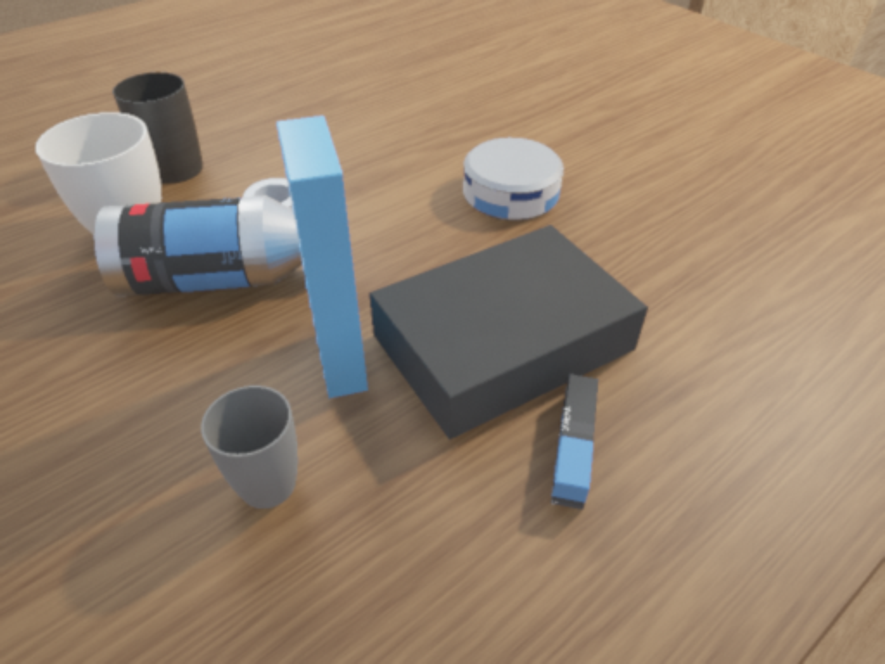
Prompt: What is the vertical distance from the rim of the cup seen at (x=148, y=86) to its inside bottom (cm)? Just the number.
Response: 8

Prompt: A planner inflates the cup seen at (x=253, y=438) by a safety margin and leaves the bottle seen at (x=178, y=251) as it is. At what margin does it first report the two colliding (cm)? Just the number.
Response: 14

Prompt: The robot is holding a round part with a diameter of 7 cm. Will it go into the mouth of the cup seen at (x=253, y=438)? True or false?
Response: False.

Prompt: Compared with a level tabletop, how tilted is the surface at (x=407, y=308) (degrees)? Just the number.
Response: 0

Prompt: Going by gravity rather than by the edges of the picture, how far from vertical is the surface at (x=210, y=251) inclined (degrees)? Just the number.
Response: 28

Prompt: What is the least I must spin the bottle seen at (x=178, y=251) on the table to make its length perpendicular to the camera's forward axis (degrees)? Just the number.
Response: 7

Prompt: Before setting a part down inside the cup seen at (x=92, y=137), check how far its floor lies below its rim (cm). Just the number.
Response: 8

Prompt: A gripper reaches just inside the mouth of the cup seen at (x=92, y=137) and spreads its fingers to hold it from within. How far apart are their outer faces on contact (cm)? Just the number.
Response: 7

